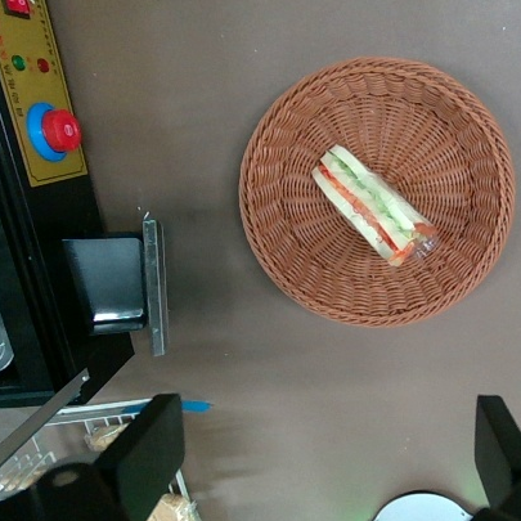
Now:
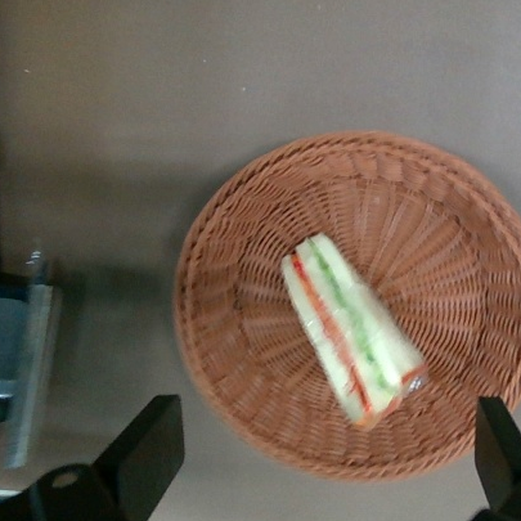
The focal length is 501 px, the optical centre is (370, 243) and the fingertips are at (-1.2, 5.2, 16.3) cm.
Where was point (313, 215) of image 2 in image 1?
[327, 133]
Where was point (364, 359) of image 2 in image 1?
[385, 218]
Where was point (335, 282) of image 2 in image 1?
[354, 174]
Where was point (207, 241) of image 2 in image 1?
[256, 167]
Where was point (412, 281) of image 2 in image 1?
[410, 167]
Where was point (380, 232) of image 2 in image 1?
[379, 135]
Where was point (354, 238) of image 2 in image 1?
[361, 144]
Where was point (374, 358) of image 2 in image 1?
[392, 216]
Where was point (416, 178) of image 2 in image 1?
[396, 87]
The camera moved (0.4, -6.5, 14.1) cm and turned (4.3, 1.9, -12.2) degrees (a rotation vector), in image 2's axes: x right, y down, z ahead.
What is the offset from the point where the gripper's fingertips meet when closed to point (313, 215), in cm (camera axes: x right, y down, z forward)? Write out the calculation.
In image 1: (327, 133)
Lens distortion: small
Without the rotation = (327, 133) rotated by (-4.3, -1.9, 12.2) degrees = (331, 163)
Shift in y = 163 − 215 = -52 px
Pixels from centre = 163 − 243 = -80 px
Depth = (focal length × move down − pixels from centre × move ahead) / shift = (501 × (-6.5) − (-80) × 14.1) / (-52) = (-3256.5 − (-1128)) / (-52) = -2128.5 / (-52) = 40.9 cm
Right of the camera = (x − centre x) × depth / focal length = (313 − 370) × 40.9 / 501 = -4.7 cm
Down from the camera = (y − centre y) × depth / focal length = (215 − 243) × 40.9 / 501 = -2.3 cm
Offset = (right, down, depth) − fingertips = (-4.7, -2.3, 40.9) − (-1.2, 5.2, 16.3) = (-3.5, -7.5, 24.6) cm
Would closing now pinch that exact spot? no
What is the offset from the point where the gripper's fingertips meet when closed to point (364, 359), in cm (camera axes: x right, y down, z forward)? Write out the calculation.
In image 1: (385, 218)
Lens distortion: small
Without the rotation = (385, 218) rotated by (-4.3, -1.9, 12.2) degrees = (369, 257)
Shift in y = 257 − 359 = -102 px
Pixels from centre = 257 − 243 = 14 px
Depth = (focal length × move down − pixels from centre × move ahead) / shift = (501 × (-6.5) − 14 × 14.1) / (-102) = (-3256.5 − 197.4) / (-102) = -3453.9 / (-102) = 33.9 cm
Right of the camera = (x − centre x) × depth / focal length = (364 − 370) × 33.9 / 501 = -0.4 cm
Down from the camera = (y − centre y) × depth / focal length = (359 − 243) × 33.9 / 501 = 7.8 cm
Offset = (right, down, depth) − fingertips = (-0.4, 7.8, 33.9) − (-1.2, 5.2, 16.3) = (0.8, 2.6, 17.6) cm
Would closing now pinch that exact spot? no
